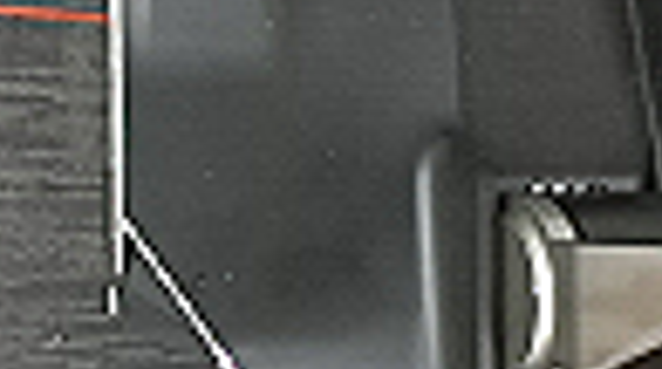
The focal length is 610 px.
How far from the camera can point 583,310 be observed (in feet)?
1.008

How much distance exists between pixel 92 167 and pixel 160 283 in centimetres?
31.0

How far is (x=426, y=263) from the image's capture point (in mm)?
405

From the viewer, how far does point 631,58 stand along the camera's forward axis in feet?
1.662

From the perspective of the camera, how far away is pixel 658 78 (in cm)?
48.8

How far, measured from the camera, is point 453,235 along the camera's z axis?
0.402 meters

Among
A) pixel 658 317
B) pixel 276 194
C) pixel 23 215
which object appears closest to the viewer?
pixel 658 317

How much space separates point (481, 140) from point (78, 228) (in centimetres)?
42.8

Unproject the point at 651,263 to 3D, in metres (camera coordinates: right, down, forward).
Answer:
(0.154, 0.037, 0.278)

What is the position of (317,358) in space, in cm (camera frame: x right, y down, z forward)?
(-0.8, 11.2, 38.8)

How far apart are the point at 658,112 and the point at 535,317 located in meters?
0.251

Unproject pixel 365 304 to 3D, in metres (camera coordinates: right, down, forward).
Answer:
(0.023, 0.079, 0.398)

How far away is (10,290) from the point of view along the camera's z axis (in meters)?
0.641

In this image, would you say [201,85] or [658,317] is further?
[201,85]

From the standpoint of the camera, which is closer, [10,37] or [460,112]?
[460,112]

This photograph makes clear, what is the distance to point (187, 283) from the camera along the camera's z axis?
38.5 centimetres

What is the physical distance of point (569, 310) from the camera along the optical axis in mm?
316

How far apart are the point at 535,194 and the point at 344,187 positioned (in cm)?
12.4

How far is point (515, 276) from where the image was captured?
367 mm

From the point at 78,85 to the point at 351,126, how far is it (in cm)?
36.9

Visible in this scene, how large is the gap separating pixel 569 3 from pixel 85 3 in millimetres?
473

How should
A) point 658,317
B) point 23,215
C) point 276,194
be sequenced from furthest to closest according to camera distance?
point 23,215 > point 276,194 > point 658,317

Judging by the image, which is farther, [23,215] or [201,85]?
[23,215]
